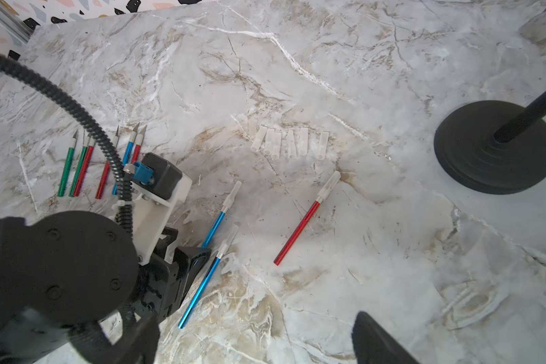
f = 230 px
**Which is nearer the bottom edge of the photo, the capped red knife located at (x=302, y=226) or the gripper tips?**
The gripper tips are closer to the bottom edge than the capped red knife located at (x=302, y=226).

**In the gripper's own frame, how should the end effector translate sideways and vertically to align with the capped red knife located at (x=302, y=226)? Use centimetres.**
The sideways and vertical offset from the gripper's axis to the capped red knife located at (x=302, y=226) is 5.8 cm right and 7.8 cm down.

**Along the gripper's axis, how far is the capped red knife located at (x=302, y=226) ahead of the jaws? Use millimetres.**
Approximately 188 mm.

